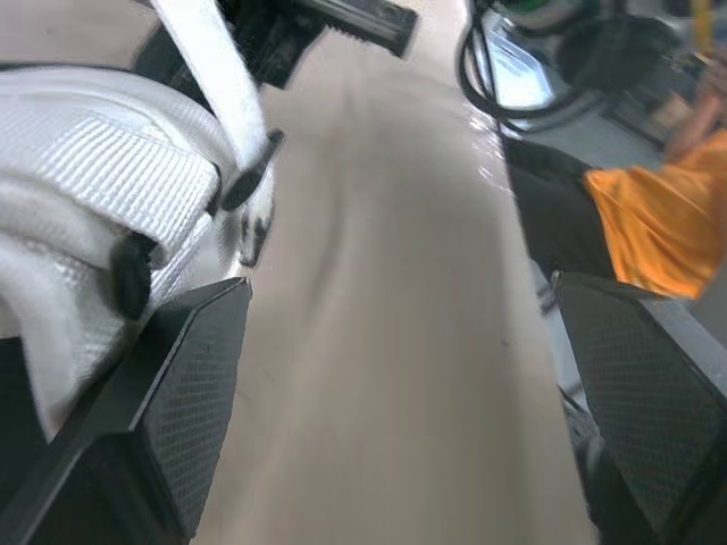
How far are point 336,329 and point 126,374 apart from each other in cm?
10.8

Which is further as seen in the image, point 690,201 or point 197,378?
point 690,201

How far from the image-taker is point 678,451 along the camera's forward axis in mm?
64

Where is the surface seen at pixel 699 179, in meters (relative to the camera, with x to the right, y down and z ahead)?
(0.728, -0.195, 0.965)

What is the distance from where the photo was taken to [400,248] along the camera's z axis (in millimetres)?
210

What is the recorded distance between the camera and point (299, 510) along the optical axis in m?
0.12

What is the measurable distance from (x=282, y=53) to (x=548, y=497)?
0.620ft

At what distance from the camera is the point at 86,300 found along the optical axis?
0.06 m

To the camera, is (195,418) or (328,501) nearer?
(195,418)

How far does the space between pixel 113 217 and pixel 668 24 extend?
29.1 centimetres

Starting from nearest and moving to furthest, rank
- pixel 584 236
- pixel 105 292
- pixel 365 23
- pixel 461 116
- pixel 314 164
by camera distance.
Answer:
pixel 105 292
pixel 365 23
pixel 314 164
pixel 461 116
pixel 584 236

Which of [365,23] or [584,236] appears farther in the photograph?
[584,236]

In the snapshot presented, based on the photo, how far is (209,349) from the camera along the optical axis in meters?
0.08

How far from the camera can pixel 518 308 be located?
8.85 inches

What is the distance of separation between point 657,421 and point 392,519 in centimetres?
9.0

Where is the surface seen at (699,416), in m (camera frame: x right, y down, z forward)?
(0.046, 0.020, 0.061)

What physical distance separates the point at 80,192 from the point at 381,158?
0.20 metres

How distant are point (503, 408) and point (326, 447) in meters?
0.08

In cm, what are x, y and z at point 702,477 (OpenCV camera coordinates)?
(4.6, 2.9, 6.0)

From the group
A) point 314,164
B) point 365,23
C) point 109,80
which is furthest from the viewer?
point 314,164

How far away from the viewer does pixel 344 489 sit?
0.431 ft

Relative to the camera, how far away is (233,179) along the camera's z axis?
0.11 meters

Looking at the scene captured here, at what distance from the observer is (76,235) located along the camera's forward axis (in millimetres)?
63
